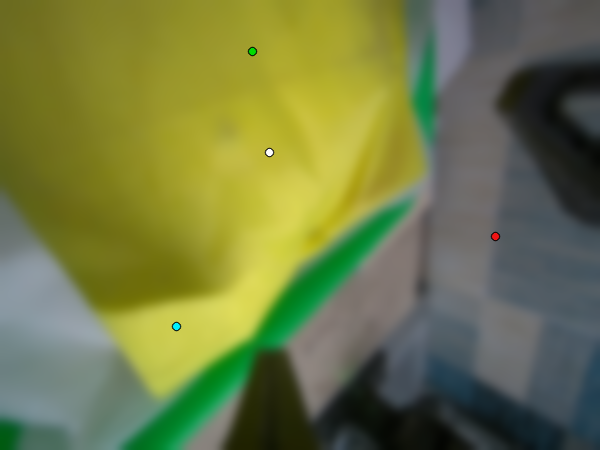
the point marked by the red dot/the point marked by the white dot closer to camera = point marked by the white dot
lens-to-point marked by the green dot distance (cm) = 8.5
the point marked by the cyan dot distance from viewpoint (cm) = 9.7
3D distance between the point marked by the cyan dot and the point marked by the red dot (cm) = 57.7
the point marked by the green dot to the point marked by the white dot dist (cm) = 3.3
